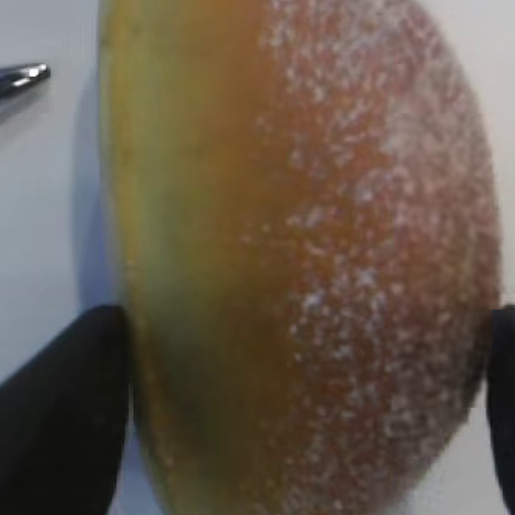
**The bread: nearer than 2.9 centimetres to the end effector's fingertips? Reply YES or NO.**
NO

